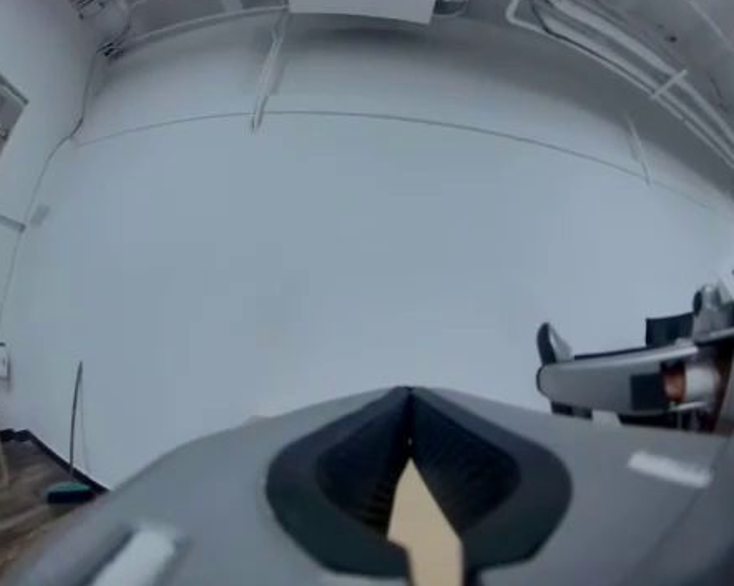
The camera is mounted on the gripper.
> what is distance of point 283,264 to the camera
~93 centimetres.
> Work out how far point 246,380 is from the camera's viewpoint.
~88 centimetres.
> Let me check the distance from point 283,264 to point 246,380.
~45 centimetres.
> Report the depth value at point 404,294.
~93 centimetres.
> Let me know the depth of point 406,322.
~92 centimetres.
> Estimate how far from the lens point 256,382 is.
~88 centimetres.
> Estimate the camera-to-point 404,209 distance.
~96 centimetres.
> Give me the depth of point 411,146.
~100 centimetres.
